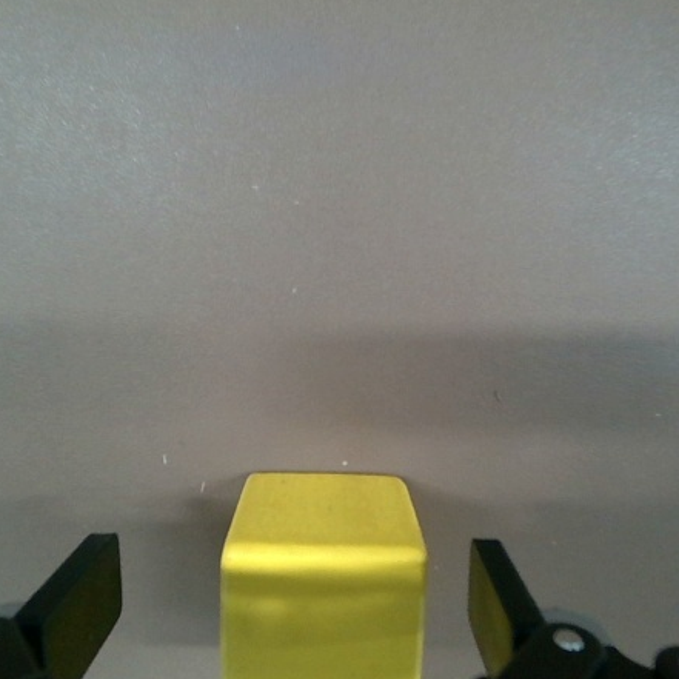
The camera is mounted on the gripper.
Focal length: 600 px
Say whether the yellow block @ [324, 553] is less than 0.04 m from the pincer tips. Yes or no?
Yes
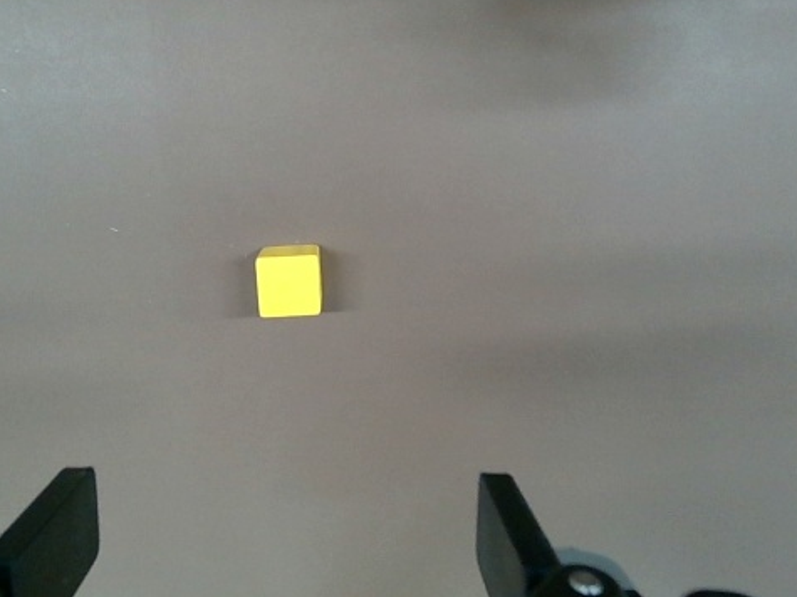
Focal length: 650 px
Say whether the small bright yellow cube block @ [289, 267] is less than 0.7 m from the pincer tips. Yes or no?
Yes
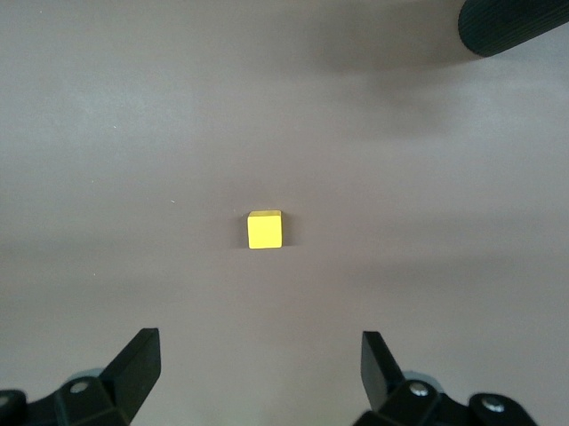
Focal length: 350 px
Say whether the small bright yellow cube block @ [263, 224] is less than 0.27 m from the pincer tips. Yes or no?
No
